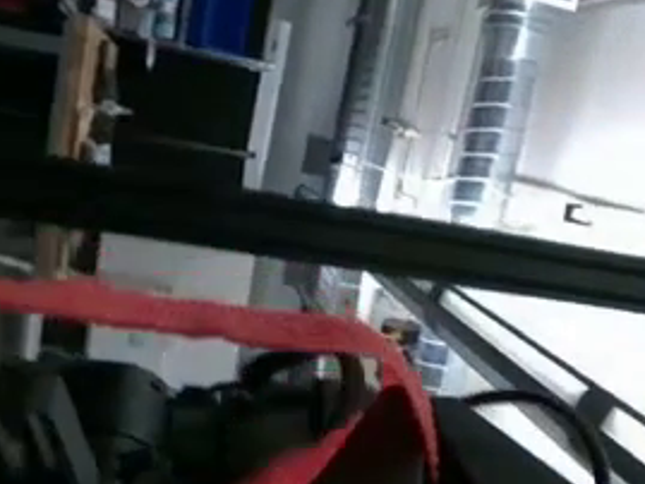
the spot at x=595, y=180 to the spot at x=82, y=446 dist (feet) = 11.5
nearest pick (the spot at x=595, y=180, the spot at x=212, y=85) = spot at x=595, y=180
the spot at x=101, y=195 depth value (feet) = 1.5
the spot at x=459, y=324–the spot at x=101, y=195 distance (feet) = 8.1
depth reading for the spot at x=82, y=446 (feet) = 0.6
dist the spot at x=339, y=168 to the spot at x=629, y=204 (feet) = 7.0
